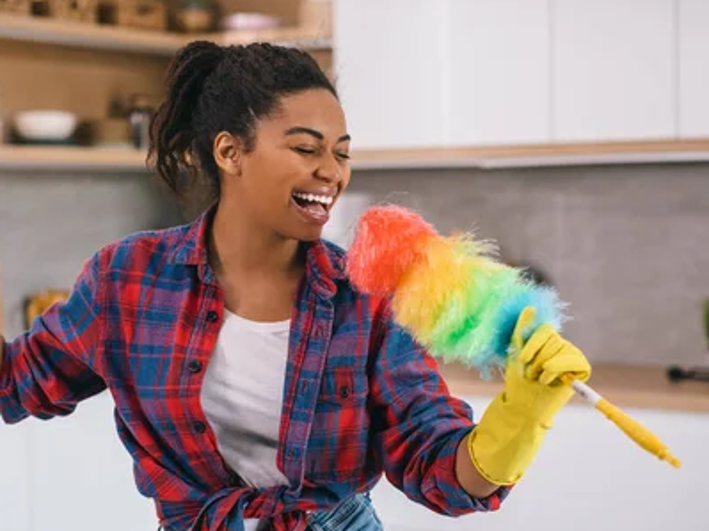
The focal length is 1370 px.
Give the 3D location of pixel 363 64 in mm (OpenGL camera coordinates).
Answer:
(25, 561, -3839)

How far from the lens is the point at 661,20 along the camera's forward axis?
134 inches

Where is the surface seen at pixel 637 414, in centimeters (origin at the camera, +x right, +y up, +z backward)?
(67, -35, -326)

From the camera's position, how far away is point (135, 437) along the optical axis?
5.59 feet

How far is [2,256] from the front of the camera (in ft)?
13.1

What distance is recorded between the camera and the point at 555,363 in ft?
4.38

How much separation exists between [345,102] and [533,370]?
2.52 metres

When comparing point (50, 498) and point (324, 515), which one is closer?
point (324, 515)

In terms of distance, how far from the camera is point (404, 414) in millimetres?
1636

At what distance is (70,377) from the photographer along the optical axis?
1763 mm

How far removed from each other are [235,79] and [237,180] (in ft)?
0.42

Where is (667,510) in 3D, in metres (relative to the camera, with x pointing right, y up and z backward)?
(0.72, -0.57, -3.20)

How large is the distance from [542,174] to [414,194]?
0.43 meters

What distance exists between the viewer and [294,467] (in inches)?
64.4

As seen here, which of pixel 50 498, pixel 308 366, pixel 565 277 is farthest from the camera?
pixel 565 277

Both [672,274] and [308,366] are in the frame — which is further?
[672,274]

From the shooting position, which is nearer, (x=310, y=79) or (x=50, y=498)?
(x=310, y=79)

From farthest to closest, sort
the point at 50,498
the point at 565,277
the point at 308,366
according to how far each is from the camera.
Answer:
the point at 565,277
the point at 50,498
the point at 308,366

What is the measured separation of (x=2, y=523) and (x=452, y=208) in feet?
5.62

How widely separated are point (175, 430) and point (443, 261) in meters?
0.40

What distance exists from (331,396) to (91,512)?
1.96 metres

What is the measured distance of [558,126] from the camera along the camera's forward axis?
3569 mm

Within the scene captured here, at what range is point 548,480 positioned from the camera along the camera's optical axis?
335cm
